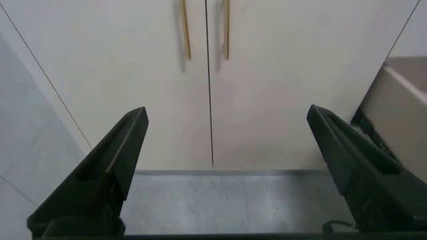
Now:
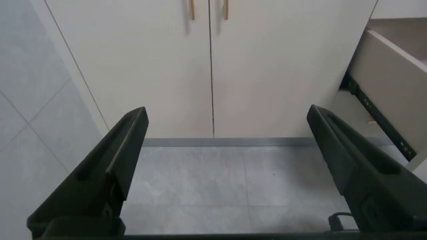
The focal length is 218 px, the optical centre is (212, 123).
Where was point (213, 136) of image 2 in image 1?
[212, 169]
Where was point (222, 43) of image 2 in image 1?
[222, 80]
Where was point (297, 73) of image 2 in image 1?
[304, 109]
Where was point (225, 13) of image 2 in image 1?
[225, 51]
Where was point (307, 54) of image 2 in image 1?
[316, 91]
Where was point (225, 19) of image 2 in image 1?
[226, 58]
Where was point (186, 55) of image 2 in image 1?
[182, 93]
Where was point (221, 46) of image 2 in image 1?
[221, 84]
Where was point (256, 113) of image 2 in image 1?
[259, 147]
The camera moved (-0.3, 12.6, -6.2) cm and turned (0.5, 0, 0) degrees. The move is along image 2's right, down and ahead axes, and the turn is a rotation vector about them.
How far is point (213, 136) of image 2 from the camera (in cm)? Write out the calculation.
Match in image 1: (212, 169)
Lens distortion: small
With the camera's turn undone = (212, 169) rotated by (-0.5, 0, 0) degrees = (212, 171)
Shift in y = 171 - 136 = 35 px
Pixels from centre = 171 - 123 = 48 px
Depth = (focal length · move down - pixels from centre · move ahead) / shift = (218 · 12.6 - 48 · (-6.2)) / 35 = (2746.8 - (-297.6)) / 35 = 3044.4 / 35 = 87.0 cm
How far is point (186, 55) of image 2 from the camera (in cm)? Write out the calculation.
Match in image 1: (182, 93)
Lens distortion: small
With the camera's turn undone = (182, 93) rotated by (-0.5, 0, 0) degrees = (182, 95)
Shift in y = 95 - 55 = 40 px
Pixels from centre = 95 - 123 = -28 px
Depth = (focal length · move down - pixels from centre · move ahead) / shift = (218 · 12.6 - (-28) · (-6.2)) / 40 = (2746.8 - 173.6) / 40 = 2573.2 / 40 = 64.3 cm
